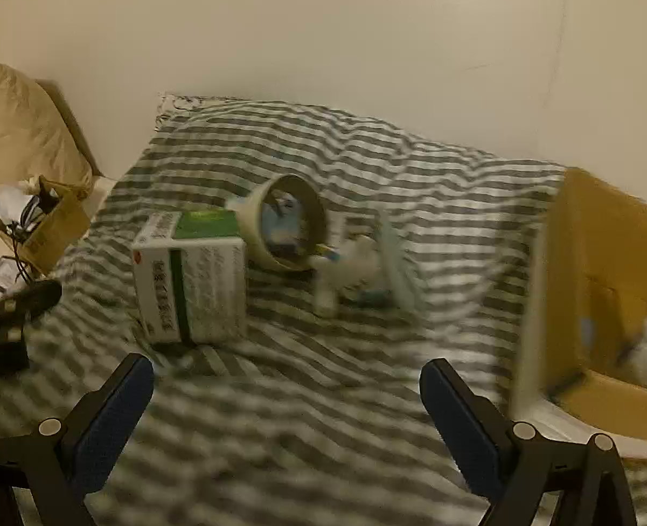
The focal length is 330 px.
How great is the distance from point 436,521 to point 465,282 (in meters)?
0.20

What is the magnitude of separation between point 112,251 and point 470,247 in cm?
35.1

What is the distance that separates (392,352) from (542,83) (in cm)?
35.3

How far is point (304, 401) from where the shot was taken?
0.18m

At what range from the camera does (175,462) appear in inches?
5.27

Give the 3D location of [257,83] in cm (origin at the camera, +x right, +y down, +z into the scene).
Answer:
(-8.6, -24.8, 40.4)

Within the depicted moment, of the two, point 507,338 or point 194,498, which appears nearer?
point 194,498

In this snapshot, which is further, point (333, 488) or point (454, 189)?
point (454, 189)

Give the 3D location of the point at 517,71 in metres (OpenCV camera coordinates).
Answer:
(0.235, -0.220, 0.293)

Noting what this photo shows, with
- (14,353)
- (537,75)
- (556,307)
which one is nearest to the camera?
(14,353)

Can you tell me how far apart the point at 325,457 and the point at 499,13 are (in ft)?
1.43

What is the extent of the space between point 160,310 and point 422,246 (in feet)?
0.74

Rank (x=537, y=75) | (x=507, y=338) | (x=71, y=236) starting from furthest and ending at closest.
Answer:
1. (x=71, y=236)
2. (x=537, y=75)
3. (x=507, y=338)

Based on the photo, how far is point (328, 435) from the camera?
0.530 ft

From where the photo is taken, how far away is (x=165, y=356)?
0.658ft

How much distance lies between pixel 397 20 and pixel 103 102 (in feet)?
1.77

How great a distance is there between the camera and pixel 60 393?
0.14m

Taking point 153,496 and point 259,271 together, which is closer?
point 153,496

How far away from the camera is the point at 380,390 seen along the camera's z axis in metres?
0.21

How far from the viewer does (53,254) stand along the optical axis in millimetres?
447

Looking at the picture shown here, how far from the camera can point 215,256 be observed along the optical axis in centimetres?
19.7

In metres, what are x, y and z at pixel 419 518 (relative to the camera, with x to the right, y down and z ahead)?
(0.050, 0.121, 0.119)

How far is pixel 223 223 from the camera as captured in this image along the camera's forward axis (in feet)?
0.75
